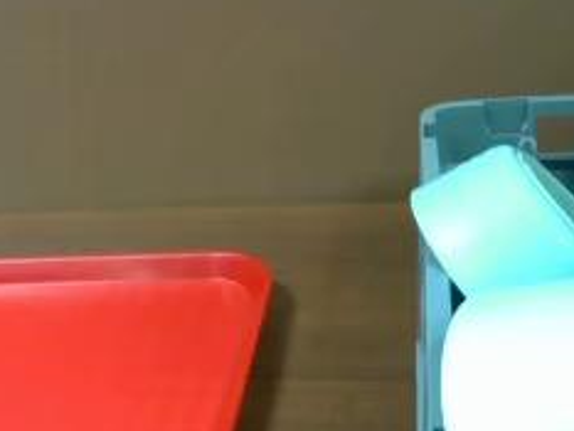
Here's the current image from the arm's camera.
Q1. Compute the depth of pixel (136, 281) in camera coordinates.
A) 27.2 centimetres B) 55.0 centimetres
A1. B)

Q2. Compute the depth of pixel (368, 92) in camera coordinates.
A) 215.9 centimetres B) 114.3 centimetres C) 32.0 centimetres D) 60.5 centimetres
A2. D)

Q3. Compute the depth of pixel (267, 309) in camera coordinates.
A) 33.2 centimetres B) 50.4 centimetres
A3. B)

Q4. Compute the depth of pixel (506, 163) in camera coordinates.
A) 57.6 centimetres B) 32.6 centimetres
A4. B)

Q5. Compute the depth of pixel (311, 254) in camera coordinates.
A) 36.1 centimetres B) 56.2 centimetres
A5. B)

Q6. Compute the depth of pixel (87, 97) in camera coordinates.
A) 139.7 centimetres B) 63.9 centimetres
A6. B)

